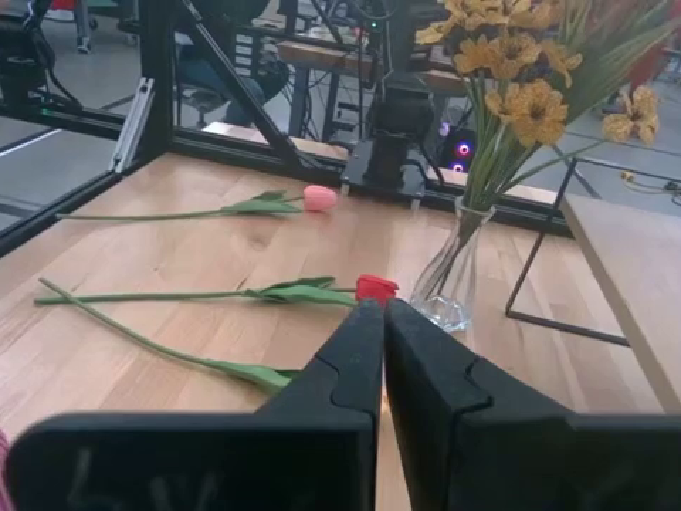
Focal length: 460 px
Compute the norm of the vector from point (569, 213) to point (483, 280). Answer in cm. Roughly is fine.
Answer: 18 cm
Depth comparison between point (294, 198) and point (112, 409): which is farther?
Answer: point (294, 198)
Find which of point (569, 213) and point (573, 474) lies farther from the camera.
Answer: point (569, 213)
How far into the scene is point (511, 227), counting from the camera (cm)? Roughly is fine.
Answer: 69 cm
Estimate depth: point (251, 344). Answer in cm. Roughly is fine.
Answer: 40 cm
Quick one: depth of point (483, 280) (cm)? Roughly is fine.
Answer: 55 cm
